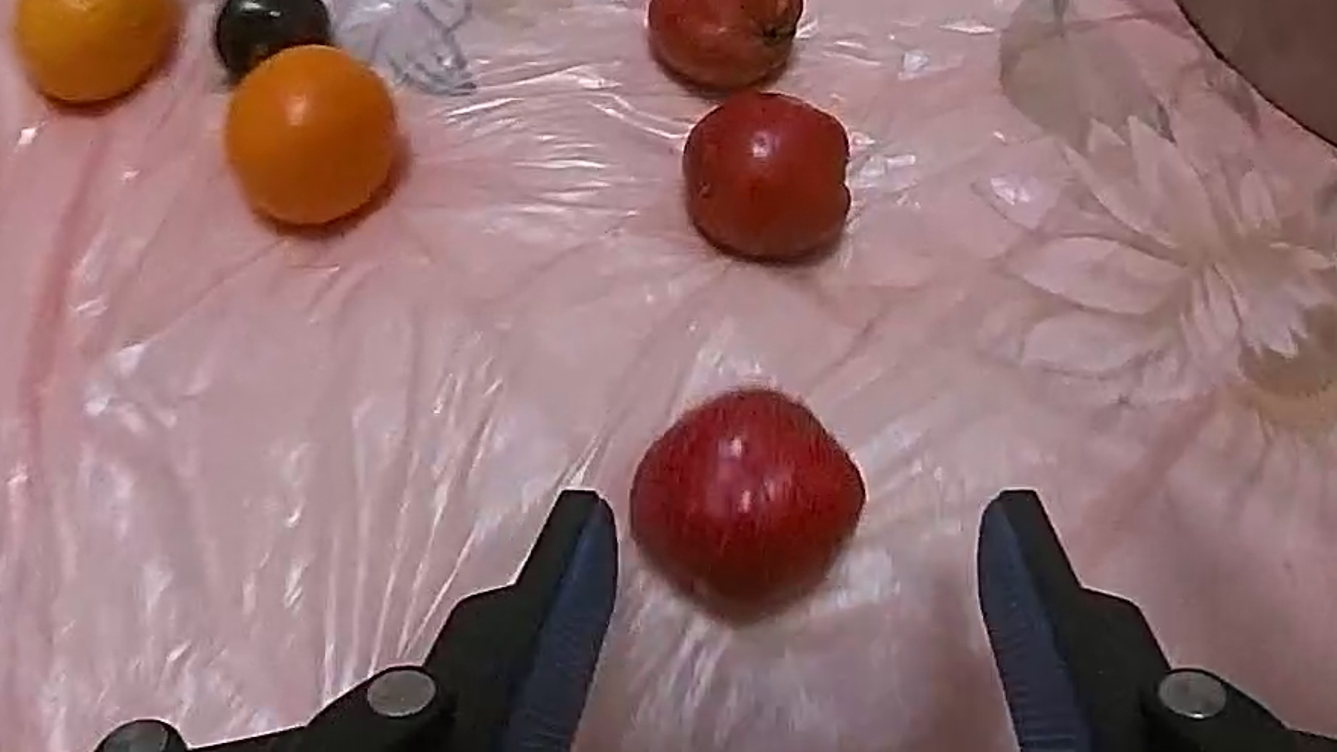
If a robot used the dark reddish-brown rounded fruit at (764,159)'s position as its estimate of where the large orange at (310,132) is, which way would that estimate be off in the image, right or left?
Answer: right
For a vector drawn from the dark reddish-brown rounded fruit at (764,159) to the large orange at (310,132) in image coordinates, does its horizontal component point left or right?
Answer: left
